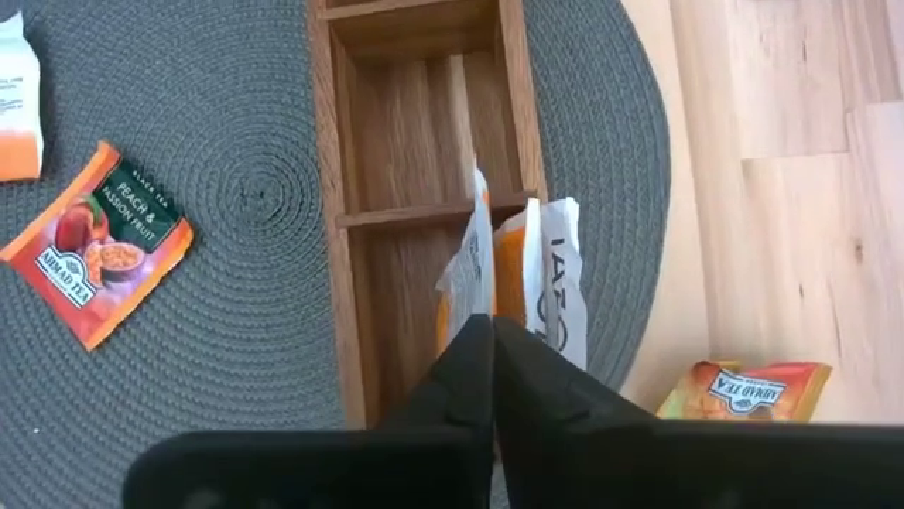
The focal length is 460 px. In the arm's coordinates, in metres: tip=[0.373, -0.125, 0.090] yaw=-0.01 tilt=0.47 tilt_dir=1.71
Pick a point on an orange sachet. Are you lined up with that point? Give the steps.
Orange sachet: at (99, 249)
Where the gripper would land: (488, 320)
Gap right in the image ~ -0.181 m
Gap up in the image ~ 0.032 m
Image right, in the arm's axes = (cos(yaw), sin(yaw)) = (cos(-0.01), sin(-0.01)) = (1.000, -0.010)
Image up, in the arm's axes = (-sin(yaw), cos(yaw)) = (0.010, 1.000)
Move = gap right * image right + gap up * image up = -0.181 * (1.000, -0.010) + 0.032 * (0.010, 1.000) = (-0.181, 0.034) m
New position = tip + move = (0.373, -0.125) + (-0.181, 0.034) = (0.192, -0.091) m
Length of the move = sqrt((-0.181)**2 + 0.034**2) = 0.184 m
Lined up (within 0.02 m)? 0.184 >= 0.02, so no
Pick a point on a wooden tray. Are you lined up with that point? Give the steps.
Wooden tray: at (421, 61)
Where the gripper would land: (488, 320)
Gap right in the image ~ -0.029 m
Gap up in the image ~ 0.115 m
Image right, in the arm's axes = (cos(yaw), sin(yaw)) = (cos(-0.01), sin(-0.01)) = (1.000, -0.010)
Image up, in the arm's axes = (-sin(yaw), cos(yaw)) = (0.010, 1.000)
Move = gap right * image right + gap up * image up = -0.029 * (1.000, -0.010) + 0.115 * (0.010, 1.000) = (-0.028, 0.115) m
New position = tip + move = (0.373, -0.125) + (-0.028, 0.115) = (0.345, -0.010) m
Length of the move = sqrt((-0.028)**2 + 0.115**2) = 0.118 m
Lined up (within 0.02 m)? 0.118 >= 0.02, so no
